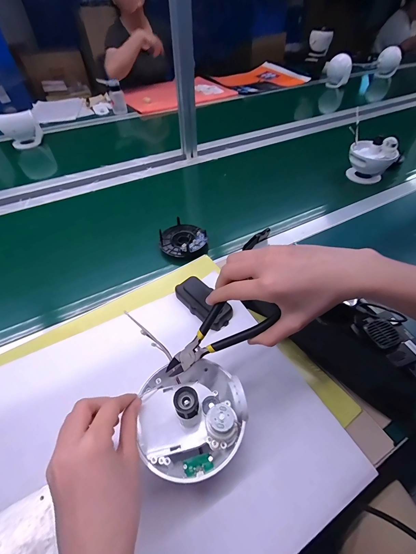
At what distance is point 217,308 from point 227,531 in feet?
0.796

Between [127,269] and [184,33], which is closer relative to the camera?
[184,33]

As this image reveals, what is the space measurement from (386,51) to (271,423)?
2.154 meters

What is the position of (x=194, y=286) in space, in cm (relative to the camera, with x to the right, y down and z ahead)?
(-2.4, 1.6, 44.6)

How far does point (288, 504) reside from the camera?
288mm

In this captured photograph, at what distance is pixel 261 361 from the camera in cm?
35.8

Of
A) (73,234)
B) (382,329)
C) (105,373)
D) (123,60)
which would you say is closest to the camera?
(382,329)

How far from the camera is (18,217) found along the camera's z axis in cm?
79.2

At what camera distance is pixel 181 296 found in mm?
444

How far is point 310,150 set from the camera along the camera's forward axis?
2.651 feet

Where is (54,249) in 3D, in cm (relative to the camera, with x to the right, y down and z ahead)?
(-51.2, -9.2, 86.4)

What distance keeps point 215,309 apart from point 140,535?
0.244 metres

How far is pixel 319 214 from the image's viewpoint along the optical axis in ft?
2.116

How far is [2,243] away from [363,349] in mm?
950

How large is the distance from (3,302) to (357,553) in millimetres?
991

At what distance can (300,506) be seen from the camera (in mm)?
286

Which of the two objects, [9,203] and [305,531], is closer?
[305,531]

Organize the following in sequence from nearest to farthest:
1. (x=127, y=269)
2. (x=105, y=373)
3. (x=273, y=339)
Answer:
(x=273, y=339) → (x=105, y=373) → (x=127, y=269)

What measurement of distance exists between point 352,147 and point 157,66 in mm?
1094

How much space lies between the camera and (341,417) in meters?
0.343

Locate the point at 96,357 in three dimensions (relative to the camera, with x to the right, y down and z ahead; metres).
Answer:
(-0.180, 0.131, 0.419)

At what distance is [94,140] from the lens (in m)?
1.164

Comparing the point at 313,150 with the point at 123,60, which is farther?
the point at 123,60
